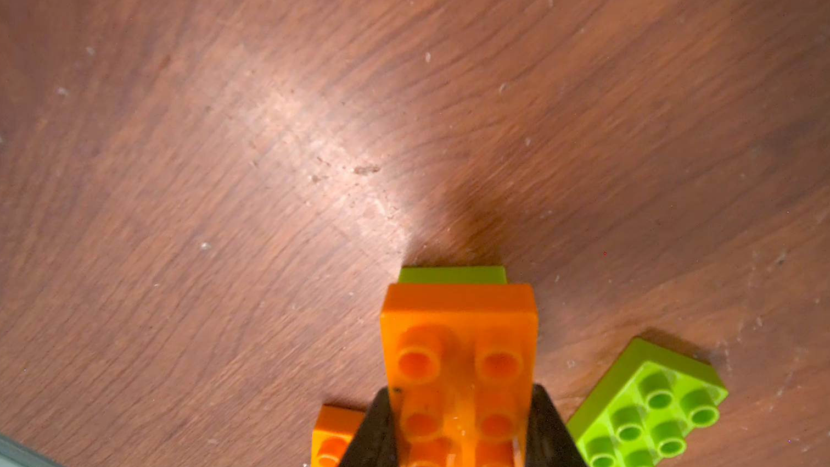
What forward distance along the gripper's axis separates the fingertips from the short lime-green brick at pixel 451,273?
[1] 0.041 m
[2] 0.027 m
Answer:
[2]
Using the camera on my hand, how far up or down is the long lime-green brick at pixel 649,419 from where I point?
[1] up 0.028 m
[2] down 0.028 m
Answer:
[2]
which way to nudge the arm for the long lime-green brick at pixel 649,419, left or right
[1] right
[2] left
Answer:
[1]
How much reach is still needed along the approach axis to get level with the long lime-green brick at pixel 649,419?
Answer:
0.018 m
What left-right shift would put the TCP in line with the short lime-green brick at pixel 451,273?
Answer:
Left 0.006 m
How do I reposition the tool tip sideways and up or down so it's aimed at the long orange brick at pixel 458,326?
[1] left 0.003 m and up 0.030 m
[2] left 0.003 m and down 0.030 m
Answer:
[1]
